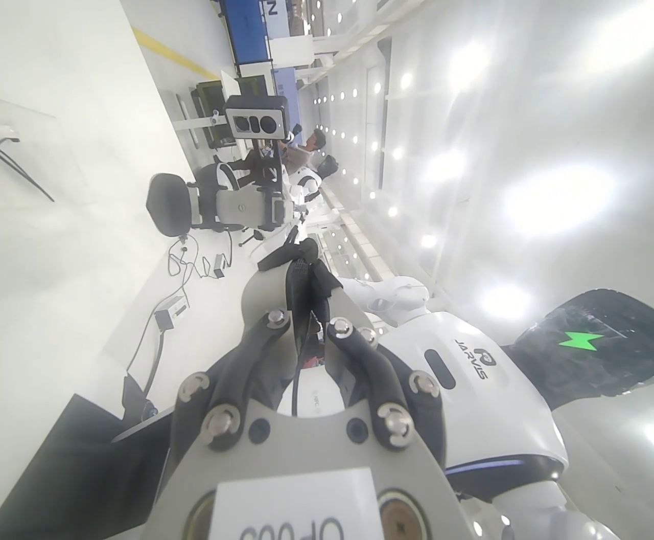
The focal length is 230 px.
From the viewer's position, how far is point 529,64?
2.774m

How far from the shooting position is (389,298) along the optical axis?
21.49 inches

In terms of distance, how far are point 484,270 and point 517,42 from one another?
2.974 metres

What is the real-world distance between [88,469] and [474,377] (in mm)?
783

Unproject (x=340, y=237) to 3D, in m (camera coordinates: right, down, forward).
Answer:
(0.702, -0.859, 6.238)

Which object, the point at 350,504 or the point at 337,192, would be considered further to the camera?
the point at 337,192

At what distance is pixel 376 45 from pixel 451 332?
22.266 ft

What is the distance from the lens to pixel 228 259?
2.731 m

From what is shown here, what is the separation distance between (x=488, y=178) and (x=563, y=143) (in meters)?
0.819

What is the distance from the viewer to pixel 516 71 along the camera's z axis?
289.2 cm

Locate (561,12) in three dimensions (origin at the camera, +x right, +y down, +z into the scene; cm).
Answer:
(268.7, -278.7, 247.7)

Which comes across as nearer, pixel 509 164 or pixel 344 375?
pixel 344 375

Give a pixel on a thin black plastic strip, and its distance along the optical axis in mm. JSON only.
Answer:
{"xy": [306, 332], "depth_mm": 120}

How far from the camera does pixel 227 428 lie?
2.22 inches

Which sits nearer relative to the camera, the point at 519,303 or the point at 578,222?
the point at 578,222

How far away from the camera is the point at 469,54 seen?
3340 millimetres

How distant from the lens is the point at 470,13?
322.9 cm

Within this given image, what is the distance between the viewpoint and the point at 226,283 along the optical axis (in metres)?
2.570
